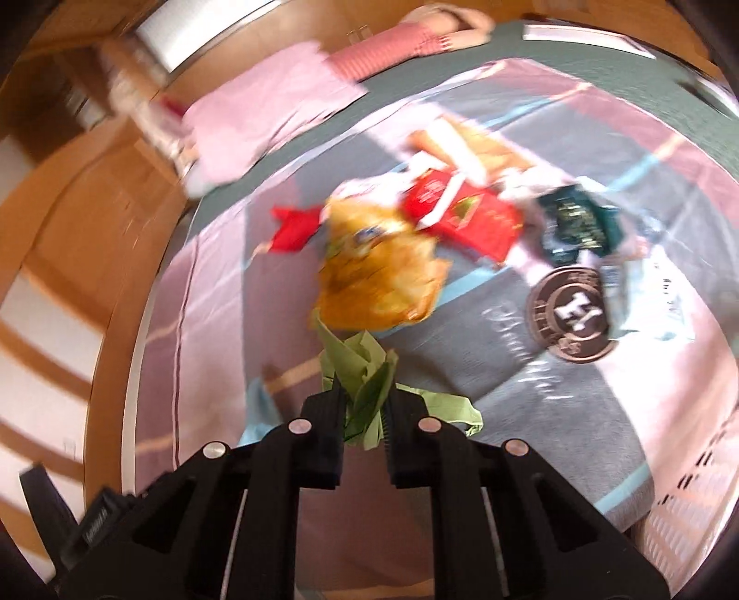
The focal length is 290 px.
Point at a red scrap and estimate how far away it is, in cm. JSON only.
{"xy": [293, 228], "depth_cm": 32.7}
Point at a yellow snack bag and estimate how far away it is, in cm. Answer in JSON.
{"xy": [379, 281], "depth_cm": 21.4}
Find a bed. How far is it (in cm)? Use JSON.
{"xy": [221, 296], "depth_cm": 38.2}
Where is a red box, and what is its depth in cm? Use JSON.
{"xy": [466, 218], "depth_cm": 20.9}
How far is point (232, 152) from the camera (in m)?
0.63
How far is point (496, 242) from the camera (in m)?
0.20
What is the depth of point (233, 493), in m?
0.06
